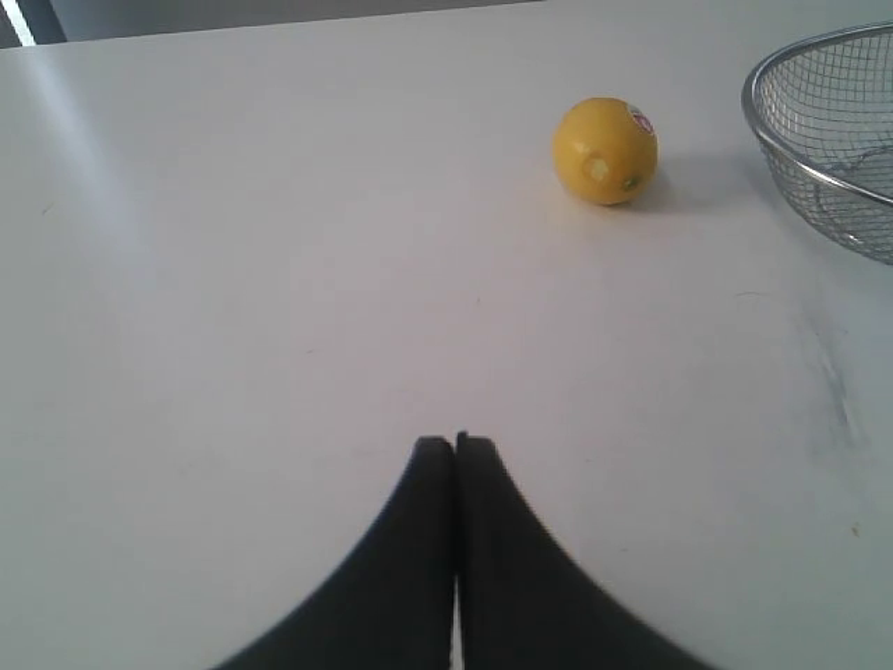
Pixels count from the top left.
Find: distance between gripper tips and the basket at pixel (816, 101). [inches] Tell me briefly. About 15.4 in from the basket.
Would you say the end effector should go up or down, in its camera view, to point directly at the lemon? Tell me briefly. Up, as the camera sees it.
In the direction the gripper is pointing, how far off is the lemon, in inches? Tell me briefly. 10.7 in along the approach axis.
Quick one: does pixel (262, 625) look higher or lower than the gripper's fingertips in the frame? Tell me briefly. Pixel (262, 625) is lower in the frame.
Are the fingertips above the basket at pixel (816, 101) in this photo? No.
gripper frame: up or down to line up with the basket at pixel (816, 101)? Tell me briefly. Move the gripper up.
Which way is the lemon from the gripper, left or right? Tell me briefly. That's right.
